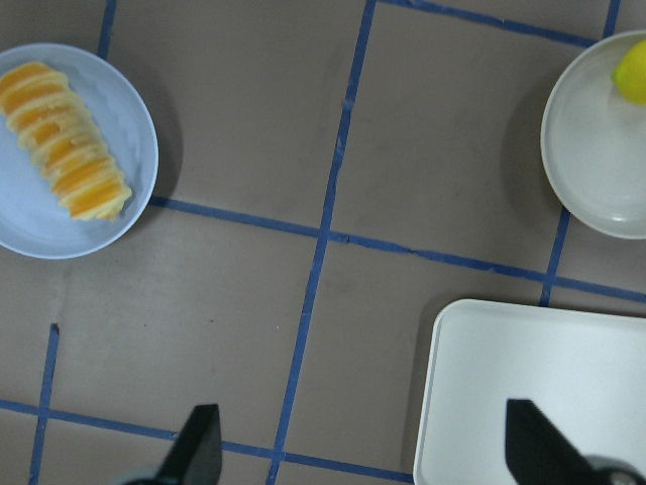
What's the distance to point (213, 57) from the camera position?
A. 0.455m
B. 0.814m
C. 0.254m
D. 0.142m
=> A
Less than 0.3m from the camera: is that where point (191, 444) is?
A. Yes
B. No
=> A
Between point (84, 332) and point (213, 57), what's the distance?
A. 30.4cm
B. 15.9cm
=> A
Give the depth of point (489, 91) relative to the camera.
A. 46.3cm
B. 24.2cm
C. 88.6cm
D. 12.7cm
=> A
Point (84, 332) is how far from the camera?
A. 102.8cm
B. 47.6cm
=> B
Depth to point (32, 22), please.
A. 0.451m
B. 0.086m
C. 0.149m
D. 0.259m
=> A
